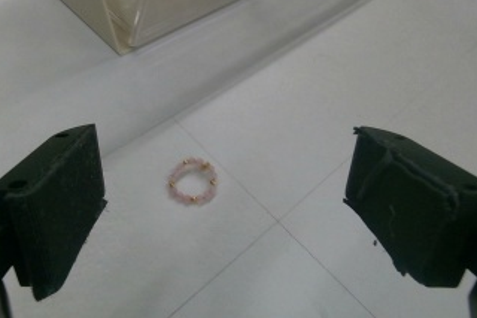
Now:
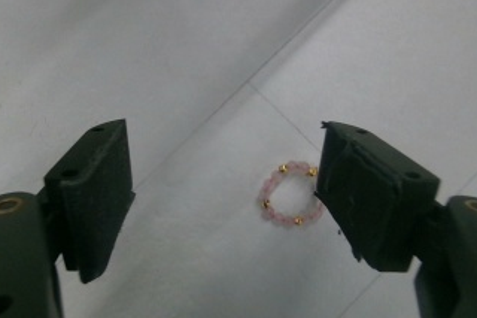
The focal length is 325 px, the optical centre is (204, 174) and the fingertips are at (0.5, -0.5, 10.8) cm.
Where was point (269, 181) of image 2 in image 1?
[175, 170]
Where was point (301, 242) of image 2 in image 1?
[199, 218]
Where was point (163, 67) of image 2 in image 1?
[117, 104]
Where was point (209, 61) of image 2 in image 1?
[148, 104]
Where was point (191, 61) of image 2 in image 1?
[137, 103]
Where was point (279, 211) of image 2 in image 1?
[180, 190]
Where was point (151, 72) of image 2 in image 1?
[108, 106]
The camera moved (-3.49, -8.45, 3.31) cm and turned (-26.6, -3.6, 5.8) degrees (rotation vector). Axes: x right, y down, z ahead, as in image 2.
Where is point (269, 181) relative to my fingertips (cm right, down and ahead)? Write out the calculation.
Same point in image 1: (175, 170)
Lens distortion: small
Corrected for the turn = (175, 170) rotated by (26.6, 3.6, -5.8) degrees = (185, 9)
Shift in y = 9 - 181 = -172 px
Pixels from centre = 9 - 174 = -165 px
Depth = (focal length * move down - pixels from centre * move ahead) / shift = (325 * (-8.45) - (-165) * 3.31) / (-172) = (-2746.25 - (-546.15)) / (-172) = -2200.1 / (-172) = 12.8 cm
Right of the camera = (x - centre x) * depth / focal length = (269 - 204) * 12.8 / 325 = 2.6 cm
Down from the camera = (y - centre y) * depth / focal length = (181 - 174) * 12.8 / 325 = 0.3 cm
From the fingertips = (right, down, depth) - fingertips = (2.6, 0.3, 12.8) - (0.5, -0.5, 10.8) = (2.1, 0.8, 2.0) cm
Is that point where the fingertips would close? no
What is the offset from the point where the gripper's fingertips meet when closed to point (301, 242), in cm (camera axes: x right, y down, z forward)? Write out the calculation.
Same point in image 1: (199, 218)
Lens distortion: small
Corrected for the turn = (199, 218) rotated by (26.6, 3.6, -5.8) degrees = (217, 62)
Shift in y = 62 - 242 = -180 px
Pixels from centre = 62 - 174 = -112 px
Depth = (focal length * move down - pixels from centre * move ahead) / shift = (325 * (-8.45) - (-112) * 3.31) / (-180) = (-2746.25 - (-370.72)) / (-180) = -2375.53 / (-180) = 13.2 cm
Right of the camera = (x - centre x) * depth / focal length = (301 - 204) * 13.2 / 325 = 3.9 cm
Down from the camera = (y - centre y) * depth / focal length = (242 - 174) * 13.2 / 325 = 2.8 cm
From the fingertips = (right, down, depth) - fingertips = (3.9, 2.8, 13.2) - (0.5, -0.5, 10.8) = (3.4, 3.3, 2.4) cm
Is that point where the fingertips would close? no
